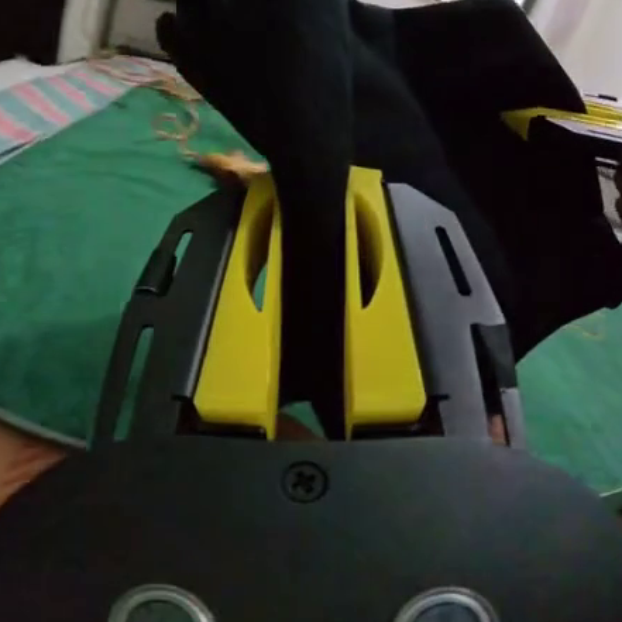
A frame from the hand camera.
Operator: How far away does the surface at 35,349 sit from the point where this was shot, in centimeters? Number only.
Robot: 31.0
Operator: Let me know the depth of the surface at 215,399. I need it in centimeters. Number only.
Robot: 7.2
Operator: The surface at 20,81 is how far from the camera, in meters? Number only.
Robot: 0.516
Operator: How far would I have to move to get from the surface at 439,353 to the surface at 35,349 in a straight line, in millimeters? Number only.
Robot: 355
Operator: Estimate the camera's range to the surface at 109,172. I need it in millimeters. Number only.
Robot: 518
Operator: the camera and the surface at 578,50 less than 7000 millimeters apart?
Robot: yes
